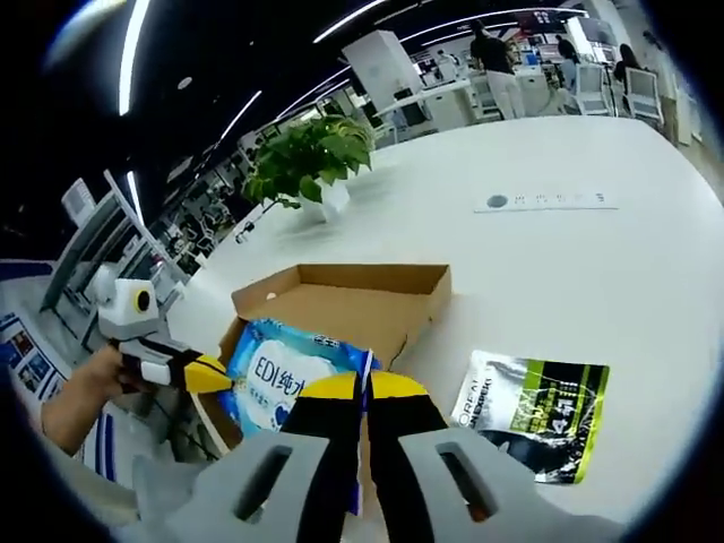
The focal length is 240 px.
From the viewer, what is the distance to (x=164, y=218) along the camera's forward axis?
4.457 meters

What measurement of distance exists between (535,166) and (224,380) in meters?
0.639

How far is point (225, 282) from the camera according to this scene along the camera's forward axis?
2.653 ft

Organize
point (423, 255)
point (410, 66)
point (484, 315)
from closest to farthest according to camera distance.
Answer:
point (484, 315) < point (423, 255) < point (410, 66)

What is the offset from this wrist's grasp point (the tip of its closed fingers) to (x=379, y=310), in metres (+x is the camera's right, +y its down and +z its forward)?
(0.009, -0.002, 0.163)

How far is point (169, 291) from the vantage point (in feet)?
5.388

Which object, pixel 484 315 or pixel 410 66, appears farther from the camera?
pixel 410 66

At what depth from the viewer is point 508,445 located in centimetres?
13.8

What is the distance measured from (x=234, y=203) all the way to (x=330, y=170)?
263.0 cm

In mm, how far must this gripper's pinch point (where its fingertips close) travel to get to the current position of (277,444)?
86

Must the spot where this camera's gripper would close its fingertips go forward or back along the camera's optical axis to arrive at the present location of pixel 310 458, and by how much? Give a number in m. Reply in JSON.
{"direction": "back", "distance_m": 0.082}

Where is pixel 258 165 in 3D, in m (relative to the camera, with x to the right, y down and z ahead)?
(-0.280, -0.272, 0.554)

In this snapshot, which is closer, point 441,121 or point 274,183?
point 274,183

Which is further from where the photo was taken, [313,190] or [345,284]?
[313,190]

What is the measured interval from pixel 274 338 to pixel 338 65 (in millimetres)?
6498

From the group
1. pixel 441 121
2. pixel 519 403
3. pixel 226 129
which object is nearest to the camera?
pixel 519 403

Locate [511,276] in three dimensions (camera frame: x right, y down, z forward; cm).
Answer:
(19.2, 1.2, 26.6)

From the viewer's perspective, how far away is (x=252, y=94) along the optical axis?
401.5cm

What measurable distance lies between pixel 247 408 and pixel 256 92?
6.149m

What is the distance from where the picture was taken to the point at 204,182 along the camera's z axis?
4.882 meters

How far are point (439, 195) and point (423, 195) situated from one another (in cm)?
4.5

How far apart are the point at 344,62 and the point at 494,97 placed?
14.477 ft

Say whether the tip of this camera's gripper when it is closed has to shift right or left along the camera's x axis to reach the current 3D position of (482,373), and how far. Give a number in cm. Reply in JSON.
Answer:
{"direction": "right", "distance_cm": 11.1}

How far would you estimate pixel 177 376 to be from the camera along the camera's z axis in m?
0.157

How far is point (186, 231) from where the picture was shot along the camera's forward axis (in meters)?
4.496

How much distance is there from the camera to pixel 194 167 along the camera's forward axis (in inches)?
181.99

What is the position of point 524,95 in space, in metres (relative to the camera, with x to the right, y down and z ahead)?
(1.683, -1.796, 1.560)
